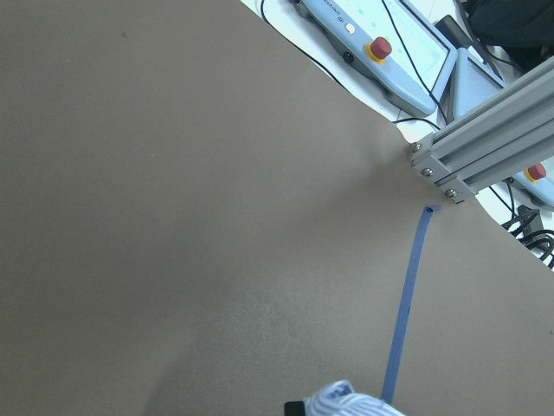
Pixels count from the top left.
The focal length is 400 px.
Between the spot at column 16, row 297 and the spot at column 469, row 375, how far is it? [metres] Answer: 0.309 m
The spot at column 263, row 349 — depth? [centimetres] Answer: 23.1 cm
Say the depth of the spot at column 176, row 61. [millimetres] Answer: 286 mm
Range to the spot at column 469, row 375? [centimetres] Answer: 31.0 cm
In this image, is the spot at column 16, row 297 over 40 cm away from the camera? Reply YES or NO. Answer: NO
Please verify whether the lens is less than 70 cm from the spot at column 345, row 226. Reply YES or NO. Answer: YES
